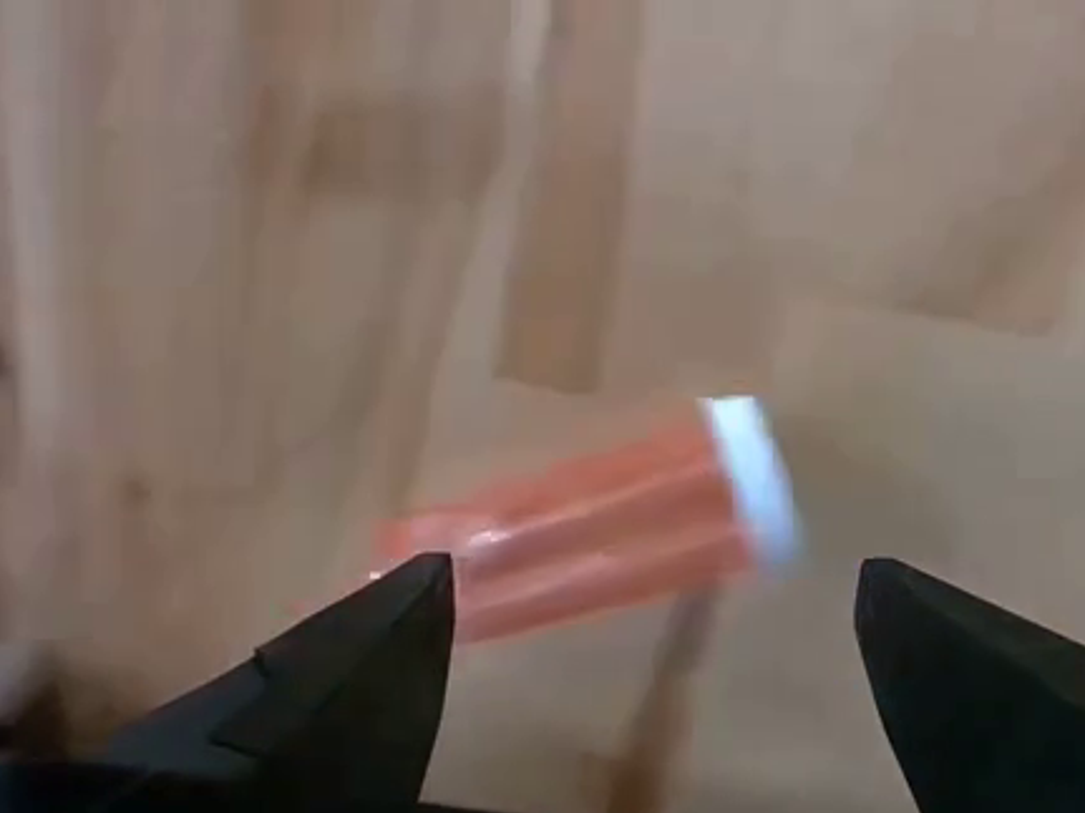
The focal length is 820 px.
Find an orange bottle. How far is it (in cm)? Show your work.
Position in the image: (660, 514)
Edge pixels: (567, 461), (612, 608)
Size in pixels = sqrt((612 - 567)^2 + (608 - 461)^2) = 154 px
Physical size ≈ 2.8 cm
Distance from the camera = focal length * physical size / size in pixels = 820 * 2.8 / 154 = 14.9 cm
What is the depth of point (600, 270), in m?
0.14
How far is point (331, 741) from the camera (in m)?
0.07
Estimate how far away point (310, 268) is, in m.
0.14
